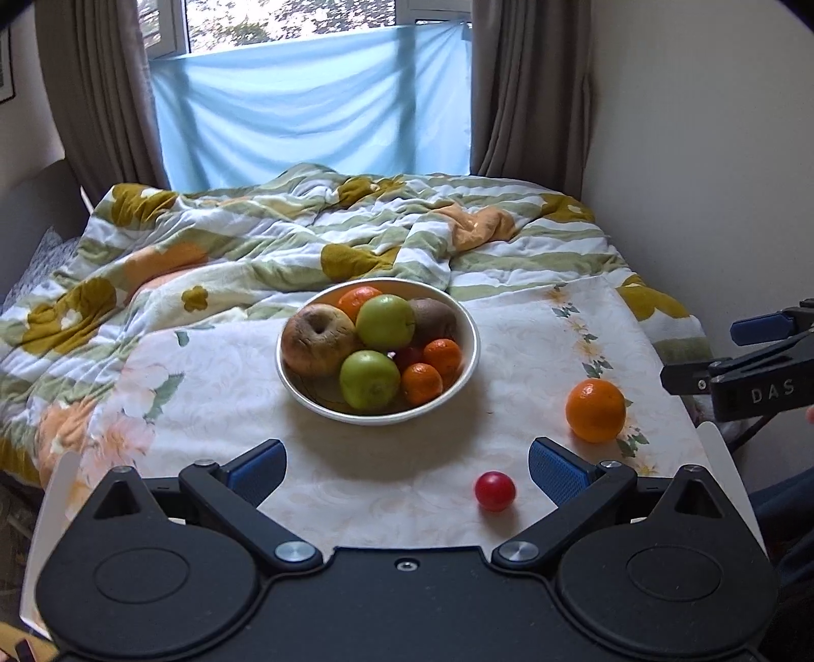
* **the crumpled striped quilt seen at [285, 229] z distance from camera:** 88.5 centimetres.
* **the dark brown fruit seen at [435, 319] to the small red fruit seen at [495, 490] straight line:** 17.2 centimetres.
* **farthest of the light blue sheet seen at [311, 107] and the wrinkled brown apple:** The light blue sheet.
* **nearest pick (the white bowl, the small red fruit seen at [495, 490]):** The small red fruit.
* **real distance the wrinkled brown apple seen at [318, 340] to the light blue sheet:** 133.0 centimetres.
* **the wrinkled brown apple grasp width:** 7.1 centimetres.
